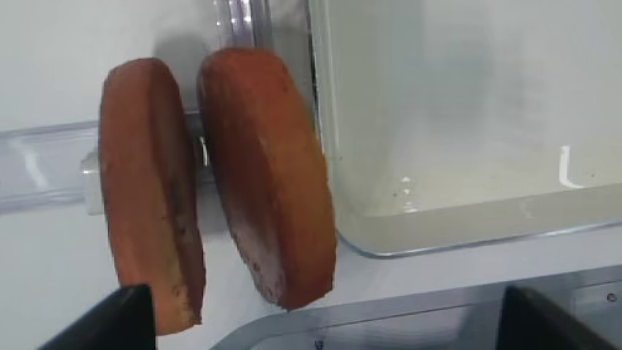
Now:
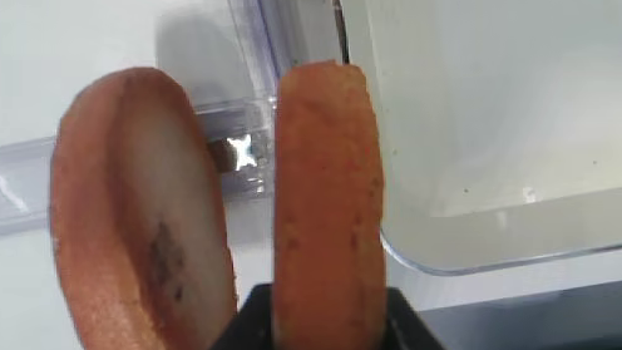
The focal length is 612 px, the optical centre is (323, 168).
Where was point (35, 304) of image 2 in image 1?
[2, 286]
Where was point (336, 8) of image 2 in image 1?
[303, 37]
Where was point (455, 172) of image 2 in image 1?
[386, 179]
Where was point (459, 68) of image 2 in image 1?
[393, 93]
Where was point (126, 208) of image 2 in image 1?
[157, 148]
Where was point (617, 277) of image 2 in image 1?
[508, 278]
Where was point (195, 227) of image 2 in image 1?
[186, 193]
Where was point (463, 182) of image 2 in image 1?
[392, 188]
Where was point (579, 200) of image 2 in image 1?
[480, 207]
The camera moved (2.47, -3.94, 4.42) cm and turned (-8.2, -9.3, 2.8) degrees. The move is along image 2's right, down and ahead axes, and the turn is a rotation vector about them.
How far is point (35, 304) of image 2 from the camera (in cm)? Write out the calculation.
In image 1: (2, 286)
Lens distortion: small
Corrected for the turn = (2, 286) rotated by (8.2, 9.3, -2.8) degrees = (128, 204)
Shift in y = 204 − 304 = -100 px
Pixels from centre = 204 − 168 = 36 px
Depth = (focal length × move down − pixels from centre × move ahead) ÷ shift = (612 × (-3.94) − 36 × 4.42) ÷ (-100) = (-2411.28 − 159.12) ÷ (-100) = -2570.4 ÷ (-100) = 25.7 cm
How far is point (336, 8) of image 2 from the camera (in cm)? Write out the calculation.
In image 1: (303, 37)
Lens distortion: small
Corrected for the turn = (303, 37) rotated by (8.2, 9.3, -2.8) degrees = (395, -61)
Shift in y = -61 − 8 = -69 px
Pixels from centre = -61 − 168 = -229 px
Depth = (focal length × move down − pixels from centre × move ahead) ÷ shift = (612 × (-3.94) − (-229) × 4.42) ÷ (-69) = (-2411.28 − (-1012.18)) ÷ (-69) = -1399.1 ÷ (-69) = 20.3 cm
